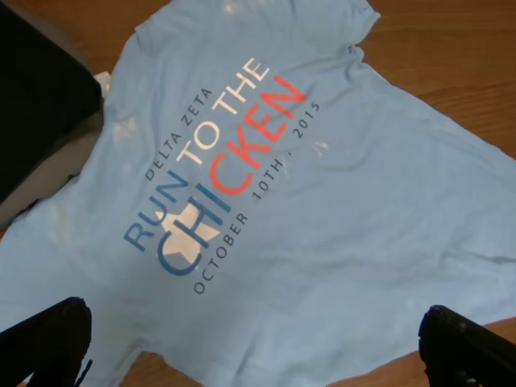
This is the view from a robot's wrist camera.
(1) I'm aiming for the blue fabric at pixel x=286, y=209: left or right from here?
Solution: Right.
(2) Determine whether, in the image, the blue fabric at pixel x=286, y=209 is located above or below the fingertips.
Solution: Above.
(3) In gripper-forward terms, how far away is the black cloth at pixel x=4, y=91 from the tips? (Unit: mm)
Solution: 280 millimeters.
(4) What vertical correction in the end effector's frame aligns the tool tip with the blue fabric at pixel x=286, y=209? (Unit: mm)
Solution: 156 millimeters down.
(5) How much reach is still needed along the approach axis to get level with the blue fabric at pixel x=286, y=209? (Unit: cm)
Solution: 34.9 centimeters.
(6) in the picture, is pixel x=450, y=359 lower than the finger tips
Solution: Yes.
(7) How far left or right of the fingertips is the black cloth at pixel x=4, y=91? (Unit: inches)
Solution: 9.9 inches left.
